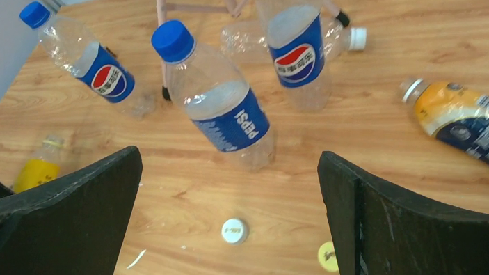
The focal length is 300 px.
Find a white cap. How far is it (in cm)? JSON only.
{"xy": [234, 230], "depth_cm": 36.0}
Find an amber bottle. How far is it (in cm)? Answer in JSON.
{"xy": [481, 123], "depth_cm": 28.2}
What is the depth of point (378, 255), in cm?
8.3
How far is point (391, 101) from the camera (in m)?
0.385
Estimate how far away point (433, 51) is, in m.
0.399
